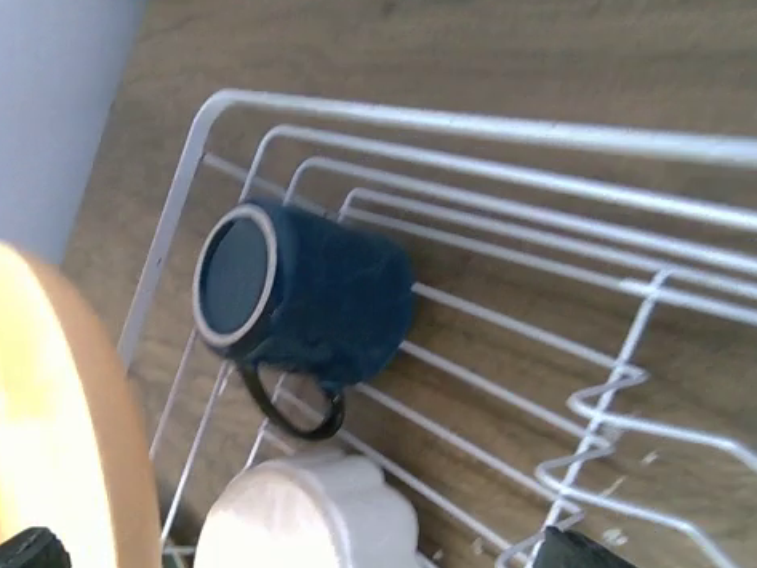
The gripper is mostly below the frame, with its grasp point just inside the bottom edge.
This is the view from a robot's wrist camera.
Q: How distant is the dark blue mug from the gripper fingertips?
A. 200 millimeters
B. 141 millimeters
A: A
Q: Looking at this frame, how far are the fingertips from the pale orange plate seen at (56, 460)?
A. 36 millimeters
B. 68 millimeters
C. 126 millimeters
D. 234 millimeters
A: D
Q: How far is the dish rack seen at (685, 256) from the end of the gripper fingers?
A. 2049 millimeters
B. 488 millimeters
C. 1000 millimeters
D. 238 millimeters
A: D
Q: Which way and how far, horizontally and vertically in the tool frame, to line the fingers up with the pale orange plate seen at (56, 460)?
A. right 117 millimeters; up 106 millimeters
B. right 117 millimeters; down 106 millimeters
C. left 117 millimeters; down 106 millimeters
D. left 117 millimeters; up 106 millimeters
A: C
